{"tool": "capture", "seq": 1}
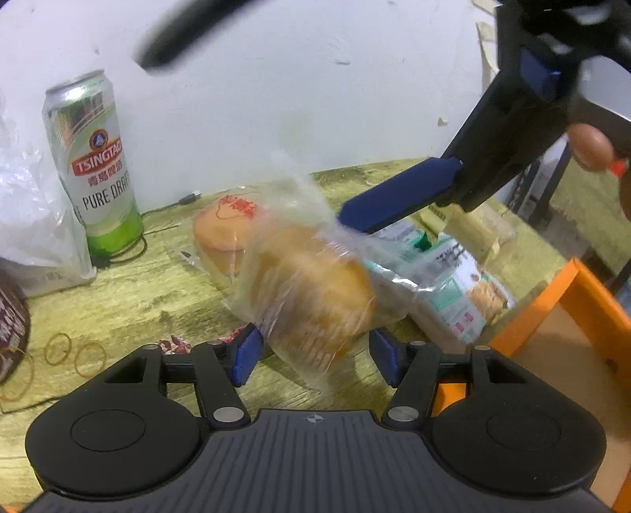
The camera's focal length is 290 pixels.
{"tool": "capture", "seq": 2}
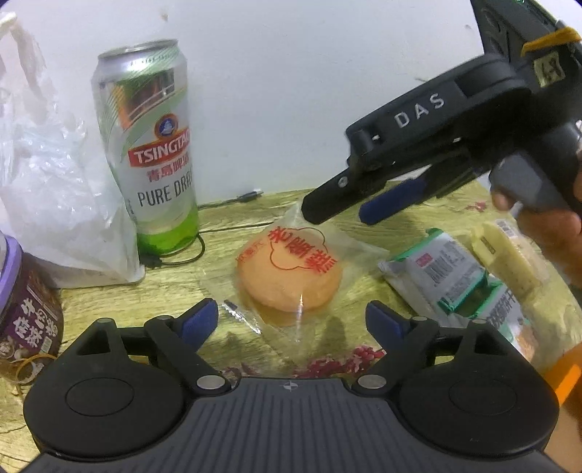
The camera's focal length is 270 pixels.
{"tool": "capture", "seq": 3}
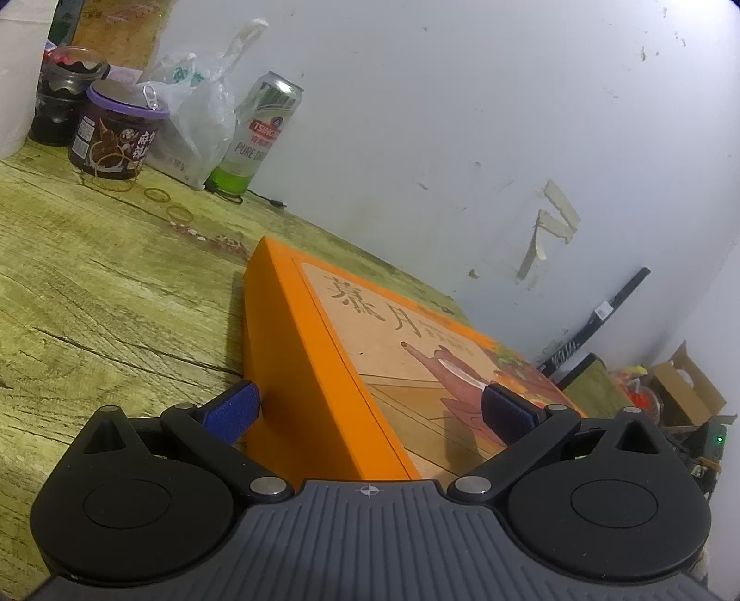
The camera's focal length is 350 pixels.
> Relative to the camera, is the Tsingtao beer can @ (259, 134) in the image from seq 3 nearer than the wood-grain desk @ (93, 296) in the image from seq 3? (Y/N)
N
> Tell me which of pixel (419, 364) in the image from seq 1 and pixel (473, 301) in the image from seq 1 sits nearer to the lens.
Pixel (419, 364) in the image from seq 1.
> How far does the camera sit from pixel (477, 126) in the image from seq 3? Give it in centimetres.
Looks like 49.1 centimeters.
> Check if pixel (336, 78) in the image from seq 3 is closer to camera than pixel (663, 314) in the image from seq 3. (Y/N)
Y
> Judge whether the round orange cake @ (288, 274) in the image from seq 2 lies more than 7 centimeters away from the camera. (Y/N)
Y
